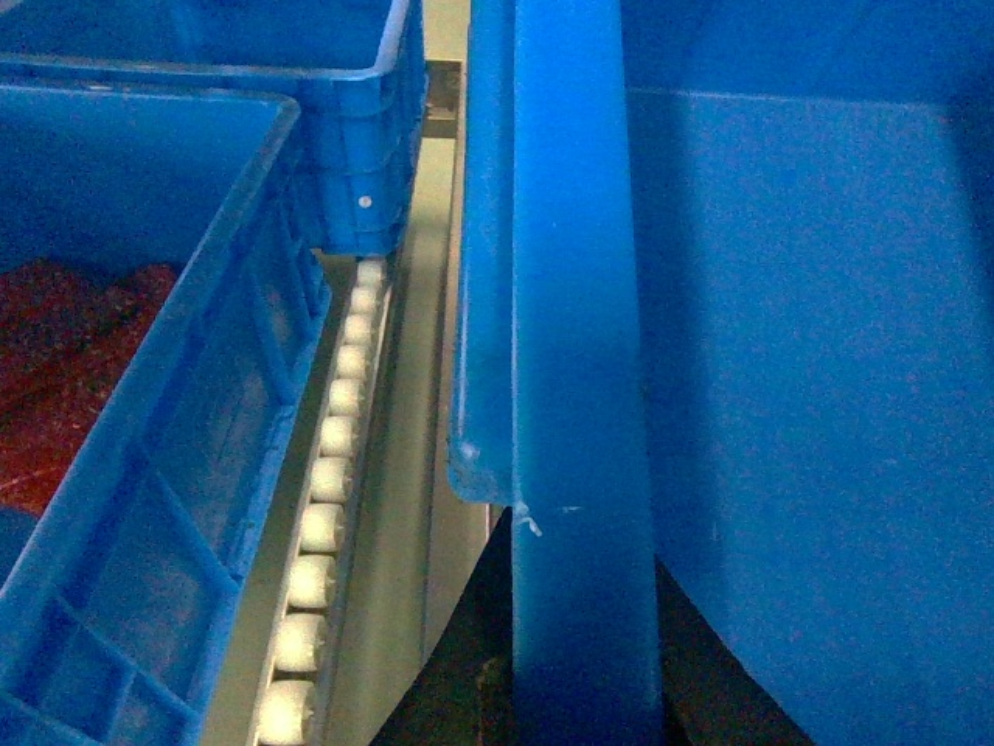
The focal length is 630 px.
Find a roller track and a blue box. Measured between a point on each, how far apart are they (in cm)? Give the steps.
Roller track: pixel (319, 515), depth ≈ 40.7 cm
Blue box: pixel (157, 404), depth ≈ 26.2 cm
Gap across the image ≈ 7.9 cm
Depth gap = 40.7 − 26.2 = 14.5 cm
Total distance = √(gap across the image² + depth gap²) = √(7.9² + 14.5²) = 16.5 cm
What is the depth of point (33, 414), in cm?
41.9
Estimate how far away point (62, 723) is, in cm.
20.9
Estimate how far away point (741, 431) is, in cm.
24.6
